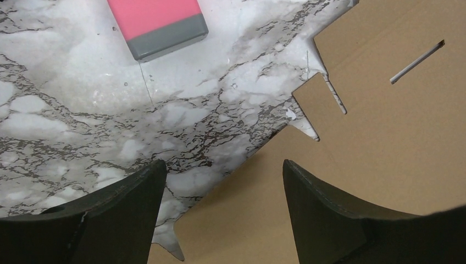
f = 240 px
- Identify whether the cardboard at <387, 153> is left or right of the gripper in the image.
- Pretty sure it's right.
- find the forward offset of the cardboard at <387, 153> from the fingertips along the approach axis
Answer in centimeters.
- Roughly 3.2 cm ahead of the tips.
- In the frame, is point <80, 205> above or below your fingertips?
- Point <80, 205> appears below the fingertips in the frame.
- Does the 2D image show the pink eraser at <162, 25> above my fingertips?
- Yes.
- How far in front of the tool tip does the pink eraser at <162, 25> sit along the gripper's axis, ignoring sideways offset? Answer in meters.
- 0.041 m forward.
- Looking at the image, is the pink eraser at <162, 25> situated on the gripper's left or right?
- Going by the photo, left.
